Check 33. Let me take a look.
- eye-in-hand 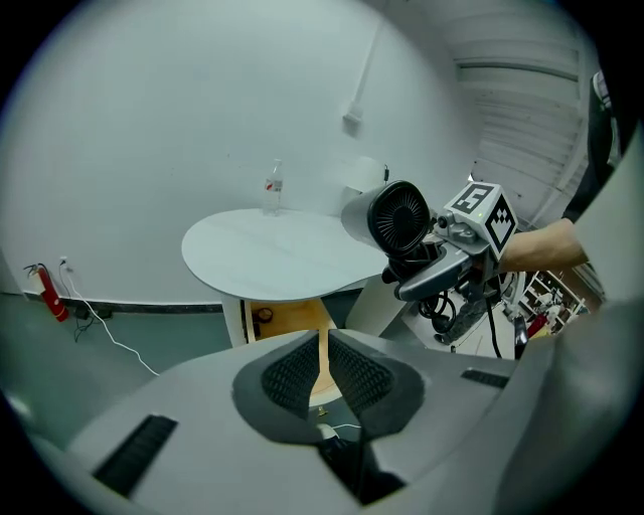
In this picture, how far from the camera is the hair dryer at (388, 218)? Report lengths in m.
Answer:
approximately 0.135 metres
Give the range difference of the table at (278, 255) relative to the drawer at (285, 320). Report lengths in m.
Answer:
approximately -0.101 metres
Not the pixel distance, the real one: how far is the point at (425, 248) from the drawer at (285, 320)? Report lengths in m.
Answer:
approximately 0.459 metres
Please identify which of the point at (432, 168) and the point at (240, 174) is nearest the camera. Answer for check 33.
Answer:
the point at (240, 174)
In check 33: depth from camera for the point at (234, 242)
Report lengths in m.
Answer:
approximately 0.378 metres
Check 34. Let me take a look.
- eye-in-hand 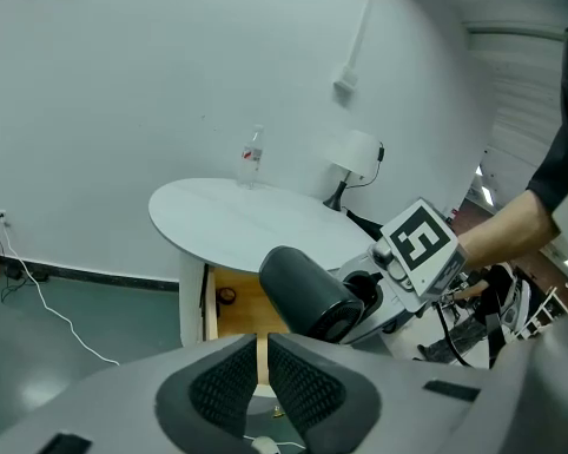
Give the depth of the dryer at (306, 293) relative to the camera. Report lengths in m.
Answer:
approximately 0.160 metres
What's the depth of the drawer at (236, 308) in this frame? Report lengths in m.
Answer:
approximately 0.456 metres
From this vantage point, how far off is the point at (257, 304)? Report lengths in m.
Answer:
approximately 0.494 metres
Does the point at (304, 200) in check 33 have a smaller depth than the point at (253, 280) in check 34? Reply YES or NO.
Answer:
NO
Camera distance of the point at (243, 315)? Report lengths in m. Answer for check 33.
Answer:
approximately 0.421 metres
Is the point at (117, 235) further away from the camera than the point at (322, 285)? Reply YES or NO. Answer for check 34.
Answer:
YES
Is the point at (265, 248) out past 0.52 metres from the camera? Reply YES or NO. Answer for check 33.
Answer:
NO
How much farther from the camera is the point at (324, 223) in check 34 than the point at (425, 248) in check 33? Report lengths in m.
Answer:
0.448 metres
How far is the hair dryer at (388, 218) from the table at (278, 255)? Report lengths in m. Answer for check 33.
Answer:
approximately 0.305 metres
